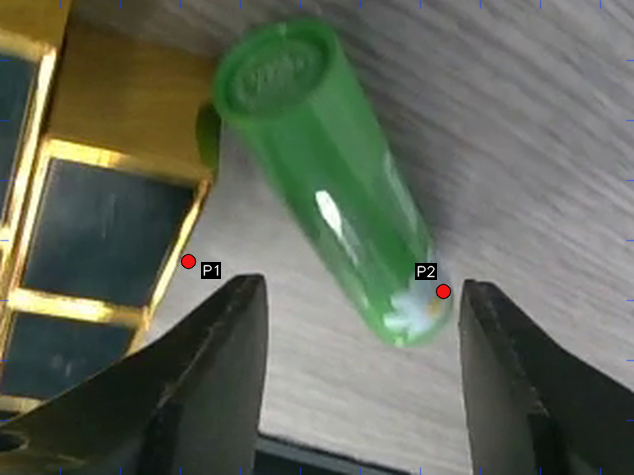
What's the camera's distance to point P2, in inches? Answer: Approx. 6.0in.
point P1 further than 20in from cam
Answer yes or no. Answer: No.
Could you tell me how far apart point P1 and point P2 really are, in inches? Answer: Approx. 2.0in.
